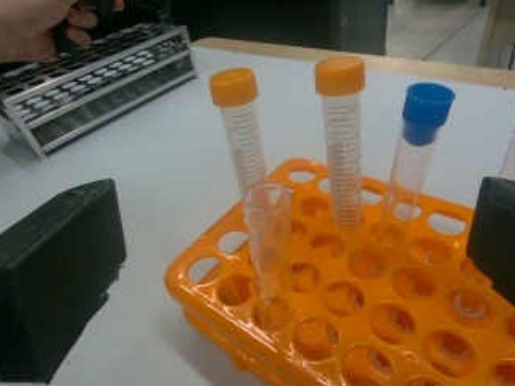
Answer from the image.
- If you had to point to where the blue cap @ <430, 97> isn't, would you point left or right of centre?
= left
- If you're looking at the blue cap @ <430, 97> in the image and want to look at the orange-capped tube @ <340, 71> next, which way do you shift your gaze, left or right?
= left
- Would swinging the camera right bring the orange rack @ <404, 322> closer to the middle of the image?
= yes
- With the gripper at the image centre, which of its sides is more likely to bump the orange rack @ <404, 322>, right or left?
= right
